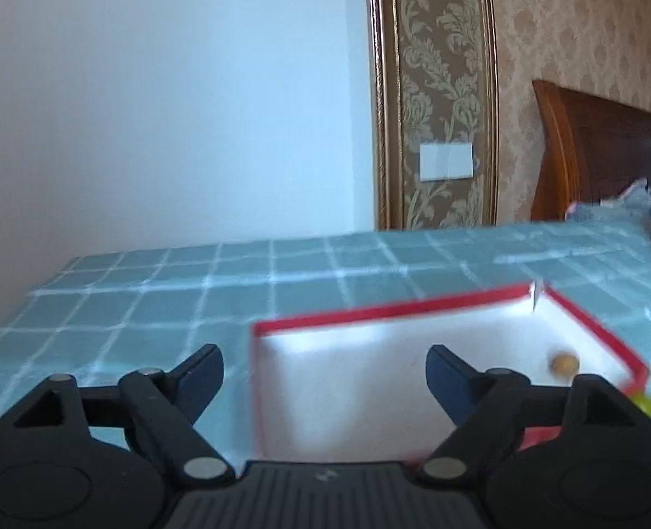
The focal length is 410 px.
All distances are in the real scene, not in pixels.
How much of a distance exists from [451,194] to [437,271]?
0.52 metres

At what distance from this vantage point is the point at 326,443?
0.867ft

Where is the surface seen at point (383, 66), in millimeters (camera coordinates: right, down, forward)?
(126, -434, 814)

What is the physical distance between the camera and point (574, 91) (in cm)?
111.9

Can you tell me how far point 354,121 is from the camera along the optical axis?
91.6 cm

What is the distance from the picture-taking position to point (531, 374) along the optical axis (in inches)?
12.53

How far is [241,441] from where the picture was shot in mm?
269

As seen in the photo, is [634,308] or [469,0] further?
[469,0]

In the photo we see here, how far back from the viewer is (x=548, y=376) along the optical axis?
312 millimetres

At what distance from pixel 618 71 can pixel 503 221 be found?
0.99 meters

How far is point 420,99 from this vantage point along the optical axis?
883 mm

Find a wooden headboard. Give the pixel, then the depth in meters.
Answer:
(600, 157), 1.163 meters

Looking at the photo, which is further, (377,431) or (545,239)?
(545,239)

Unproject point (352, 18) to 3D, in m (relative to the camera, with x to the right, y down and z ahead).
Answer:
(0.063, -0.569, 0.824)

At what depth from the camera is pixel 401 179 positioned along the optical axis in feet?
3.04

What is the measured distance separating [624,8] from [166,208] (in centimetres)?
202.2

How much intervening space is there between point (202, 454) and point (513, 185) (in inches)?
50.14

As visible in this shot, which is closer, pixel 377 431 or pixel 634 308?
pixel 377 431
